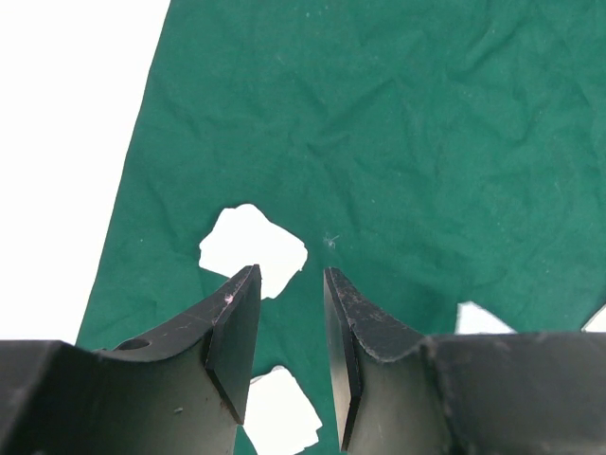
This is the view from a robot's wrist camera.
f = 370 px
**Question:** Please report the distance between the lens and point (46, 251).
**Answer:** 0.253m

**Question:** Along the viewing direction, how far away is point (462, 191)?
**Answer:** 0.307m

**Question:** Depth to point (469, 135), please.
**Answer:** 0.297m

